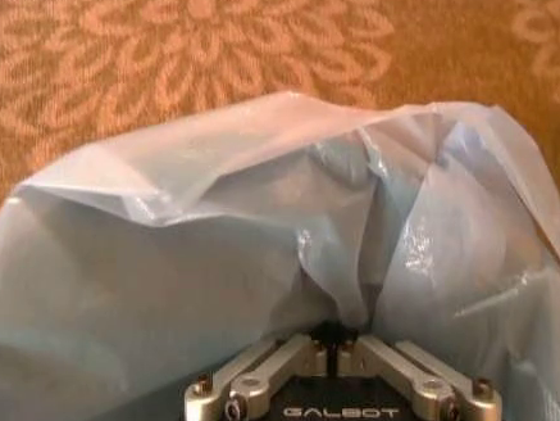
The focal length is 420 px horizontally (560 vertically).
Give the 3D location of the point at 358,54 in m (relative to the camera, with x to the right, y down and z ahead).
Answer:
(0.091, -0.136, 0.475)

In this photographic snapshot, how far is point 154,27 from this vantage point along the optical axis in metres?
0.47

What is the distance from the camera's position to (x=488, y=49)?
1.595 feet

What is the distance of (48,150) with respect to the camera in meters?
0.42

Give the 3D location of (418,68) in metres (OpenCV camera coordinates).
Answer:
(0.162, -0.124, 0.473)

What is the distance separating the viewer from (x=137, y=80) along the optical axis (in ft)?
1.48

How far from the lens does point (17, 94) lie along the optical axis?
0.44 metres

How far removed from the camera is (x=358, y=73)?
1.531 feet

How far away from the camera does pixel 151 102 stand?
0.44 metres

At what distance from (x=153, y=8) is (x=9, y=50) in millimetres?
150

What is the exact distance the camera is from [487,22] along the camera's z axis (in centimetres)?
49.8

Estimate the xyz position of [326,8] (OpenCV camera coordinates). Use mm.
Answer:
(56, -182, 491)

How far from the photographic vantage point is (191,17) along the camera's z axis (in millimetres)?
478

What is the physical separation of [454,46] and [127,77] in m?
0.38

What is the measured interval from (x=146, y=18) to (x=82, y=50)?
7.2cm
